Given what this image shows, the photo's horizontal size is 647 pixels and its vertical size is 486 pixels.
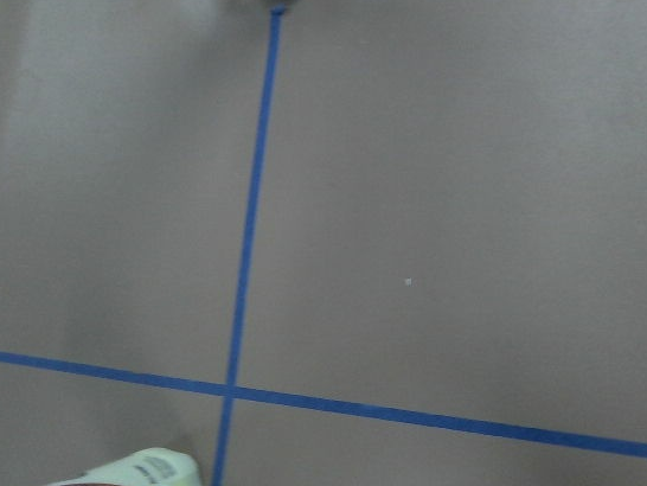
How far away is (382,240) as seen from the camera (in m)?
0.46

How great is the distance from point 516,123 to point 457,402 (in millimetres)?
228

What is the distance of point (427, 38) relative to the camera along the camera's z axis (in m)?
0.47

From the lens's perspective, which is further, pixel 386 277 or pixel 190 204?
pixel 190 204

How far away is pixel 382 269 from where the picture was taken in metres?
0.46

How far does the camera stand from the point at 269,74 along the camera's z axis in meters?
0.51

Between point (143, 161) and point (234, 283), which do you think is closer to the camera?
point (234, 283)

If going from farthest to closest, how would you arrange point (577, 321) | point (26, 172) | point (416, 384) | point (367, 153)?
point (26, 172) > point (367, 153) > point (416, 384) > point (577, 321)

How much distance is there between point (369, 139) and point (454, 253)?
12.4cm

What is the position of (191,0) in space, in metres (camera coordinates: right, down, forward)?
(-0.132, -0.242, 0.550)

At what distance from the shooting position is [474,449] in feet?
1.37

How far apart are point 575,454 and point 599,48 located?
0.32m

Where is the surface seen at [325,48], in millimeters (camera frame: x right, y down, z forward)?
(2, -178, 501)

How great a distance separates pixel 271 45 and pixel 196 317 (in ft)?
0.86

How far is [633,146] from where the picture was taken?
16.37 inches

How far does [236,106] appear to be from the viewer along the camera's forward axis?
51.9 centimetres

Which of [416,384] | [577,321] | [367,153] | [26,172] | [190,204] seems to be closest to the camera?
[577,321]

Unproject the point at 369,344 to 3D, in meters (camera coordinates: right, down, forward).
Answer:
(0.038, 0.084, 0.452)

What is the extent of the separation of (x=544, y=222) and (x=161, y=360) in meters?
0.35

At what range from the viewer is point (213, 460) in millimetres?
475

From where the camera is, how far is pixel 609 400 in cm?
39.6

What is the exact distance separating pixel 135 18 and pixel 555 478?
1.872ft

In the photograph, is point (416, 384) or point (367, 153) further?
point (367, 153)
